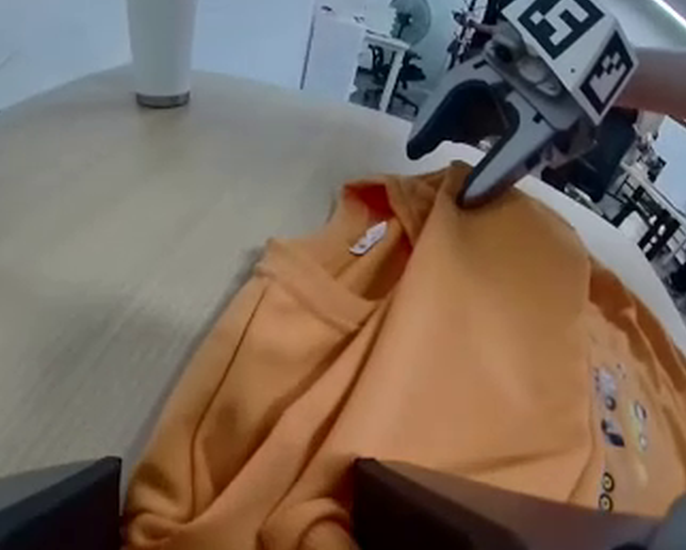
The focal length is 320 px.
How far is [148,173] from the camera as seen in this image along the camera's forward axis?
0.716 feet

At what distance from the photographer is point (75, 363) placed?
0.103 meters

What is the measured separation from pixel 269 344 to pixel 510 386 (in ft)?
0.442

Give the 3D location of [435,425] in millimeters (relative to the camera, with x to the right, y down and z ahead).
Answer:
(43, 64, 137)

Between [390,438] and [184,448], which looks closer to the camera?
[184,448]

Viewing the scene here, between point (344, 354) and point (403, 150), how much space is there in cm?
33.2

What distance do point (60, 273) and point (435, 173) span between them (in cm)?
30.7

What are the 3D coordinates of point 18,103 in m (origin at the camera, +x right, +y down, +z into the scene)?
(-0.405, -0.255, 0.264)

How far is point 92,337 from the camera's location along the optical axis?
4.50 inches

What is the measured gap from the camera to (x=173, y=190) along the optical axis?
21.1 centimetres

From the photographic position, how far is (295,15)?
52.93 inches

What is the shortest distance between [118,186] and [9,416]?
0.587 ft

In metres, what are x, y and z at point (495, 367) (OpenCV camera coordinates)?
(0.086, 0.049, 0.178)

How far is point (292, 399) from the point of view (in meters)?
0.127

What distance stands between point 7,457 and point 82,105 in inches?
16.14

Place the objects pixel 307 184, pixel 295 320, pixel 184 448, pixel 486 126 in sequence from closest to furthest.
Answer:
pixel 184 448
pixel 295 320
pixel 307 184
pixel 486 126

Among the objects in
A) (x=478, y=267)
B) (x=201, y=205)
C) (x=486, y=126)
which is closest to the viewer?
(x=201, y=205)

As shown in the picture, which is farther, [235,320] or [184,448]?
[235,320]

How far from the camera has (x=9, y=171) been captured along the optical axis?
6.74 inches

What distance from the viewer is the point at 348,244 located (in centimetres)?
20.8

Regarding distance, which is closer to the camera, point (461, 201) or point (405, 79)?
point (461, 201)

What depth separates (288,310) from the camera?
5.86 inches

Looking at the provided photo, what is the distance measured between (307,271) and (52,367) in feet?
0.434
